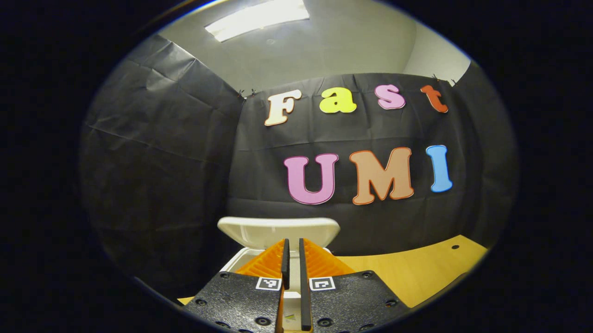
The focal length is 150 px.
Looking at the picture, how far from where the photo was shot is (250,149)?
956mm

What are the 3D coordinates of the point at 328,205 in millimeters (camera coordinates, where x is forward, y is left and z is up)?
(733, -169, -223)

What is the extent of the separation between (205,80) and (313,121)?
731mm

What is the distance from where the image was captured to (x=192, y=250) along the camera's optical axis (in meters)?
0.48

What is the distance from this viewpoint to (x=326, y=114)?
31.29 inches

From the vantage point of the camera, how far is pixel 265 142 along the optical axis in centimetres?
92.6

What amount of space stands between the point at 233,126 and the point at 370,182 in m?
0.97

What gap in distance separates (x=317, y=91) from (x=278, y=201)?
0.84 m

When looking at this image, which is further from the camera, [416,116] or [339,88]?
[339,88]

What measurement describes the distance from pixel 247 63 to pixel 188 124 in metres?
1.58

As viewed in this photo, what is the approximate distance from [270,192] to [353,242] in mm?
587

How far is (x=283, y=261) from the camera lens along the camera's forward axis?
9.3 cm

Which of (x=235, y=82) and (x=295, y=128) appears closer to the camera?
(x=295, y=128)

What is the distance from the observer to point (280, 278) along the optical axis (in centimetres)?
6.9

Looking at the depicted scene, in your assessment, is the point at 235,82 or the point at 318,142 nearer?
the point at 318,142

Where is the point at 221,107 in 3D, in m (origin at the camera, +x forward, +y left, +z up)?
(0.786, 0.487, 0.444)

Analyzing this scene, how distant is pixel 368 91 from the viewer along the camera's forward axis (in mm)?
705

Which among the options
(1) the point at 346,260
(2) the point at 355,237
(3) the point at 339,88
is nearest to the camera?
(1) the point at 346,260

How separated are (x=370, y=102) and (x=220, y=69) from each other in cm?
205.9

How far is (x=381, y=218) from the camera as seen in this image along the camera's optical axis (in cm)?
62.0

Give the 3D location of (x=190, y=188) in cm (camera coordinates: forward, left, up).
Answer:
(56.5, 50.7, -11.1)

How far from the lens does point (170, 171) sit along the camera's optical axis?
1.481ft

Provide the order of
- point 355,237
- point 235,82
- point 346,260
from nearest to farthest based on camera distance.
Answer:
point 346,260
point 355,237
point 235,82
